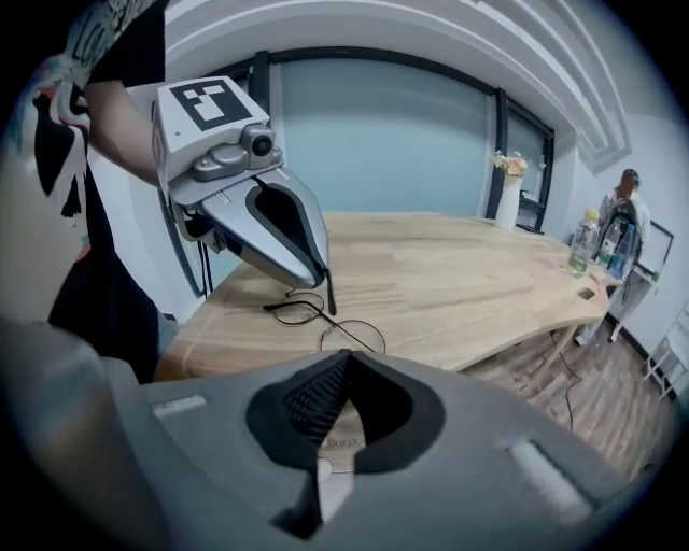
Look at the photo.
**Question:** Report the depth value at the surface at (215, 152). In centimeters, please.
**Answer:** 8.8 centimeters.

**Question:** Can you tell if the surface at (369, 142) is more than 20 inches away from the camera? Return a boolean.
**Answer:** True

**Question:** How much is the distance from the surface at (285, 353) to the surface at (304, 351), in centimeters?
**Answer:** 1.6 centimeters.

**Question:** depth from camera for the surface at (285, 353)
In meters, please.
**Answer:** 0.124 meters.

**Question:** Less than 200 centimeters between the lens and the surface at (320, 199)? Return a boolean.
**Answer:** True

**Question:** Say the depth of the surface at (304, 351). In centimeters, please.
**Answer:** 12.6 centimeters.

